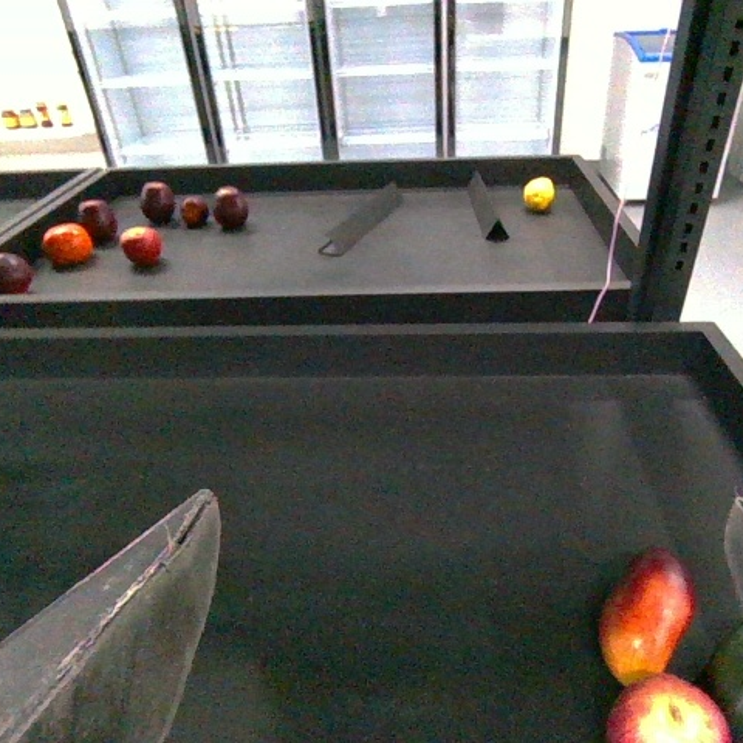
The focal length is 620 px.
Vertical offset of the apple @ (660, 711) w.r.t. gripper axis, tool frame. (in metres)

Down: 0.318 m.

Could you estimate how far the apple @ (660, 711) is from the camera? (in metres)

0.399 m.

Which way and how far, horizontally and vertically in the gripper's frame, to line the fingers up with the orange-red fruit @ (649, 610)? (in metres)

Right: 0.168 m, down: 0.325 m.

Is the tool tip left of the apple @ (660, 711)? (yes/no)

Yes.

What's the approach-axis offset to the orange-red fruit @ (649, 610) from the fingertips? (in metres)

0.247 m.

